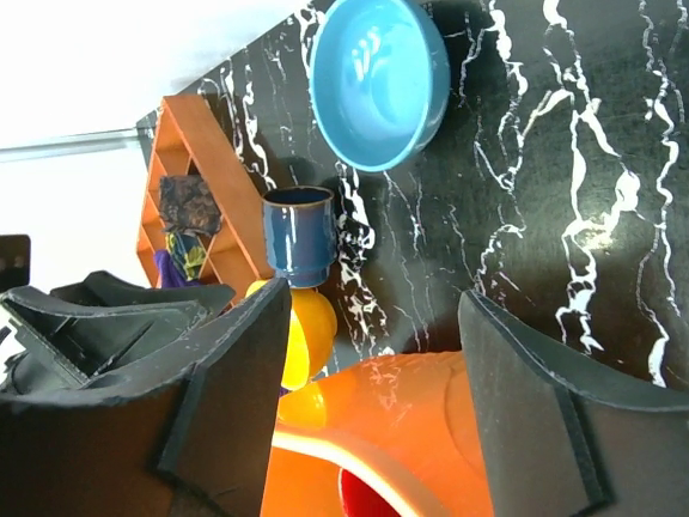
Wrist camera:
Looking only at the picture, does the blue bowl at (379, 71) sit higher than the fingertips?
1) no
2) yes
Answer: 2
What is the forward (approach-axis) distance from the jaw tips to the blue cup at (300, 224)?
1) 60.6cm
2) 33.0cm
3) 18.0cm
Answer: 3
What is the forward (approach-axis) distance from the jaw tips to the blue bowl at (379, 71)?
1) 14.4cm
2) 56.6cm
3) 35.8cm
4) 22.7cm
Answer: 4
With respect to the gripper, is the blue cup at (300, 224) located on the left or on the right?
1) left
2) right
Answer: 1
